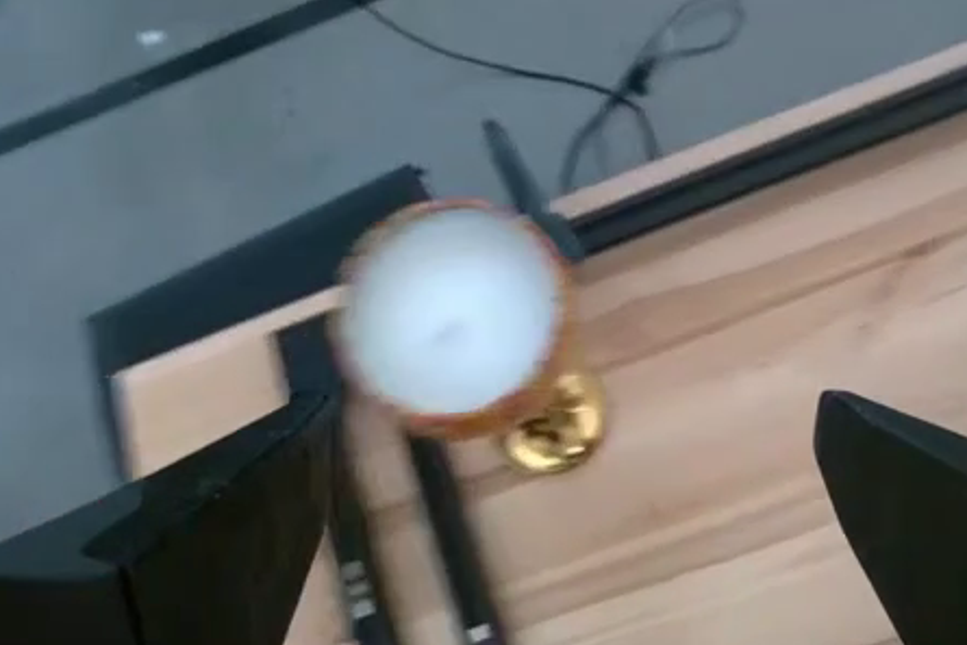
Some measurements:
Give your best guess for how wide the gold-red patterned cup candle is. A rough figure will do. around 7 cm
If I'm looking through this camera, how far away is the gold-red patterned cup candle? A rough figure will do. around 18 cm
